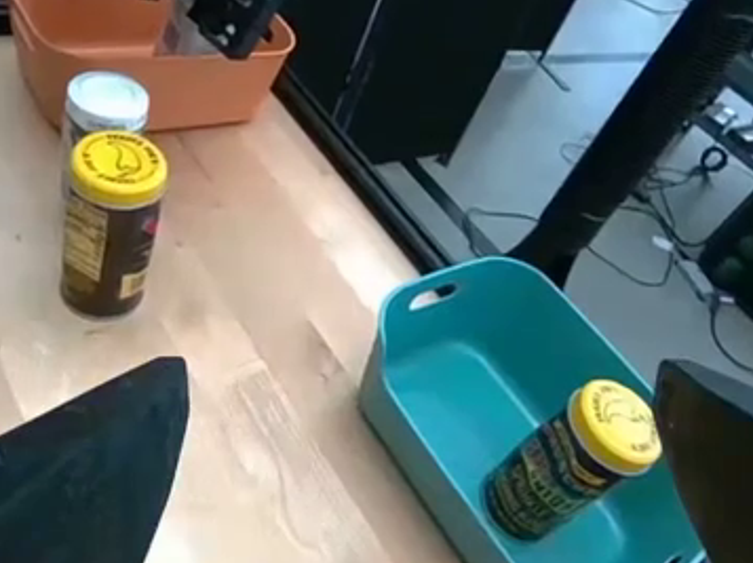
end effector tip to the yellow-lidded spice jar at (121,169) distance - 28.3 cm
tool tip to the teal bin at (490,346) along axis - 33.7 cm
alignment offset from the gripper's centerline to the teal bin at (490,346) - right by 8.3 cm and down by 16.8 cm
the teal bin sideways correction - right by 8.3 cm
